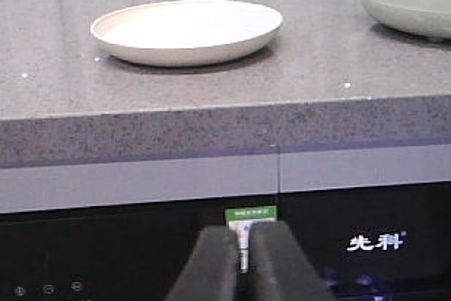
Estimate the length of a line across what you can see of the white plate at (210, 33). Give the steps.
Physical size ~ 18.3 cm
Edges: (92, 33), (275, 33)
Size in the image = 275 - 92 = 183 px
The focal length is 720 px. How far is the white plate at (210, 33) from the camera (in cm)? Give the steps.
Depth = focal length * physical size / size in the image = 720 * 18.3 / 183 = 72.0 cm
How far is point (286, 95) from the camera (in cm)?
60.8
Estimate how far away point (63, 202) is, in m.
0.61
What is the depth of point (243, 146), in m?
0.60
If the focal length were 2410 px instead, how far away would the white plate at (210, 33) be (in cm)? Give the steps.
Depth = focal length * physical size / size in the image = 2410 * 18.3 / 183 = 241.0 cm
